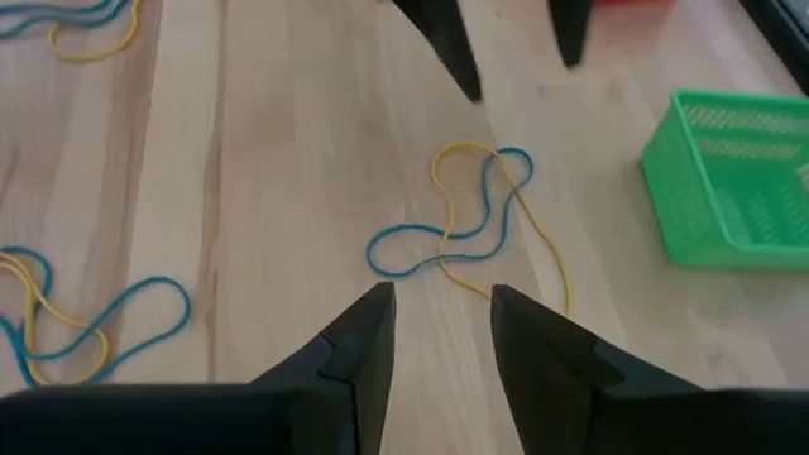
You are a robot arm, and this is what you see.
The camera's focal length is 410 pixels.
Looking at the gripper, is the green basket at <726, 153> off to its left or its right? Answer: Looks like right.
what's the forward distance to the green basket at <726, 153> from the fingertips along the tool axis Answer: I'd say 207mm.
